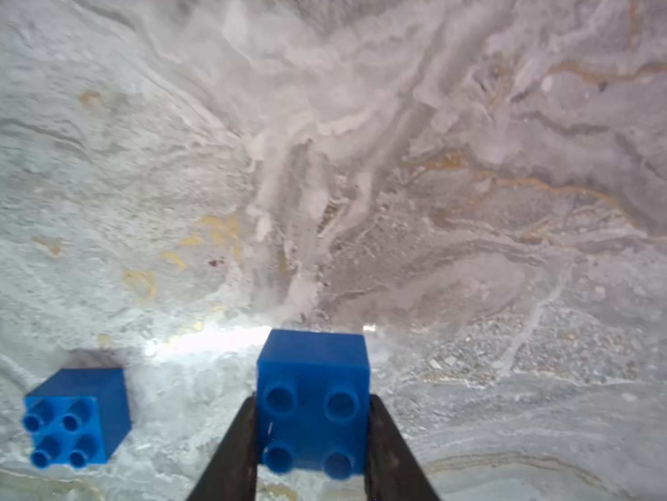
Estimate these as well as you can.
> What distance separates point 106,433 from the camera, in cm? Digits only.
12.7
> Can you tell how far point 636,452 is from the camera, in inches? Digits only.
6.5
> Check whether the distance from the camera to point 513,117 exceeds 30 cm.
nope
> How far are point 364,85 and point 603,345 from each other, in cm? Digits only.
15.3
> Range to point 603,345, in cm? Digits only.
15.1
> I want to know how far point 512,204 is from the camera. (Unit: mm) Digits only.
135
